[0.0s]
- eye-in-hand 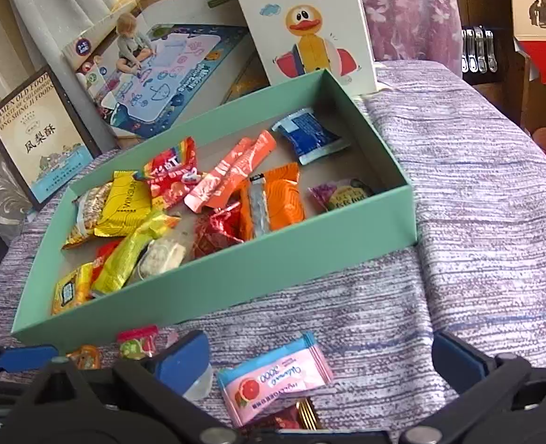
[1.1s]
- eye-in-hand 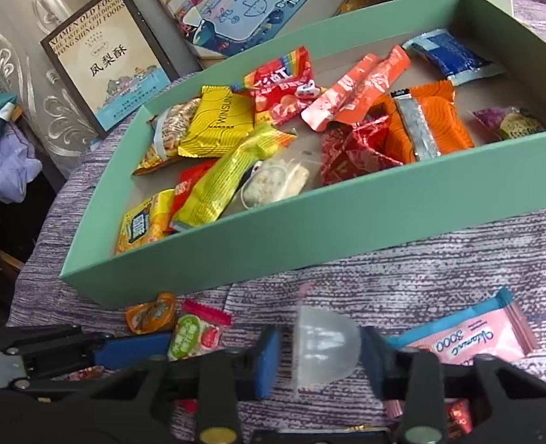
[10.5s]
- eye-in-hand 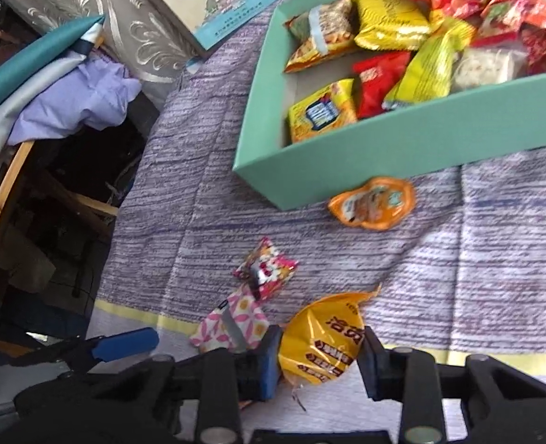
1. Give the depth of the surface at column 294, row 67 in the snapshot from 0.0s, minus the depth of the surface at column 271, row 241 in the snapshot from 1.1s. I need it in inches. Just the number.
9.0
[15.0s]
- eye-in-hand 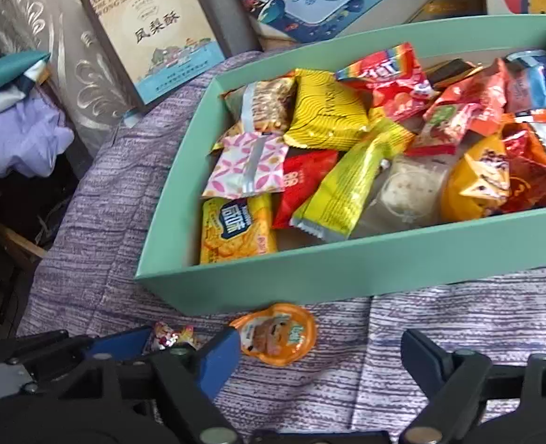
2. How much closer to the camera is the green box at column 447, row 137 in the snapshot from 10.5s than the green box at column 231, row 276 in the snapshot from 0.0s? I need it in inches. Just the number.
2.6
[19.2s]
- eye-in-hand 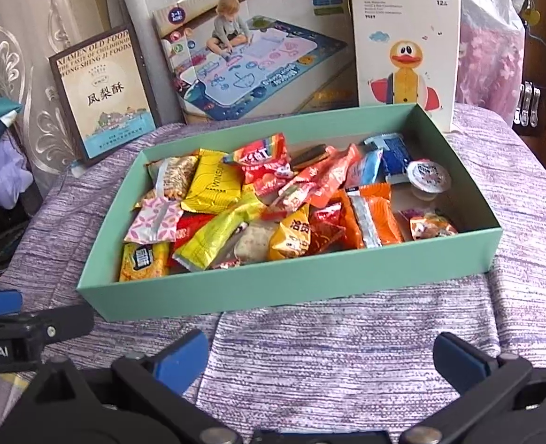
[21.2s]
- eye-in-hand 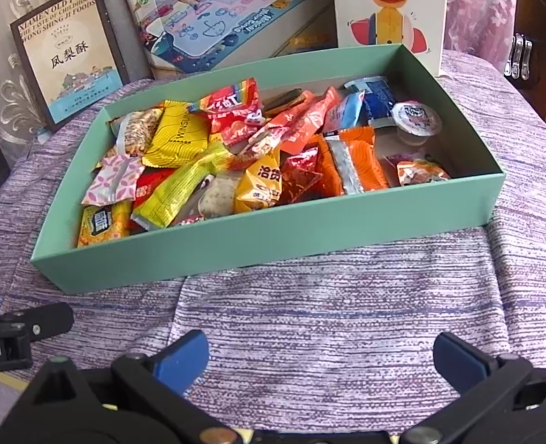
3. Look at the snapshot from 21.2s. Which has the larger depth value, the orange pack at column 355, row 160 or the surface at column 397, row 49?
surface at column 397, row 49
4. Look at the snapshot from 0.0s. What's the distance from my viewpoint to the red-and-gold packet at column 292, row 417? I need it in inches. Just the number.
7.2
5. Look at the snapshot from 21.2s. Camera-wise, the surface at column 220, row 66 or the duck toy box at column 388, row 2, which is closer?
duck toy box at column 388, row 2
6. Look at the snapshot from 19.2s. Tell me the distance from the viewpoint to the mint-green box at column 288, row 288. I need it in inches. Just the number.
11.0
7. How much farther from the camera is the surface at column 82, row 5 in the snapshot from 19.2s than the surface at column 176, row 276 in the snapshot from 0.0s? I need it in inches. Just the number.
10.5
